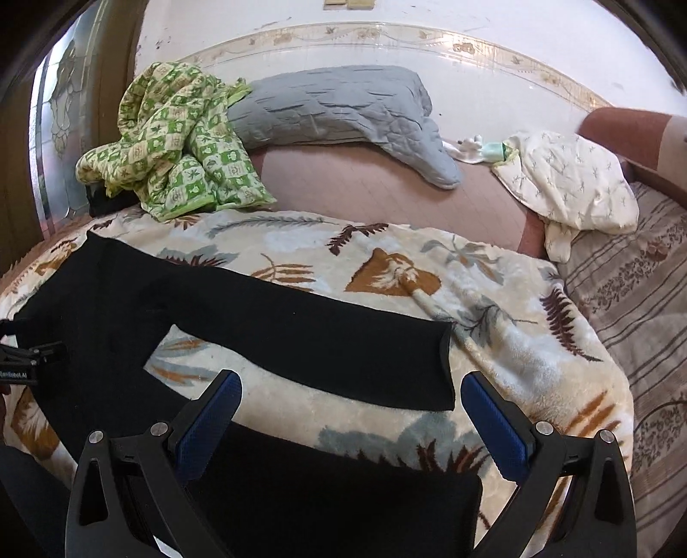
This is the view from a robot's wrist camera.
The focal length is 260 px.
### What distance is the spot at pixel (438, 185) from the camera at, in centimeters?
About 47.8 centimeters.

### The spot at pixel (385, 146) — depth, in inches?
About 18.6 inches.

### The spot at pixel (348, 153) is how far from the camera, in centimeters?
About 52.1 centimeters.

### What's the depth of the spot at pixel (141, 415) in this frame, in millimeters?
About 150 millimeters.

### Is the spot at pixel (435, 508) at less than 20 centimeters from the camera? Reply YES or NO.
YES.

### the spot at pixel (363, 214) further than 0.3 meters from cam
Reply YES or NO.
YES.

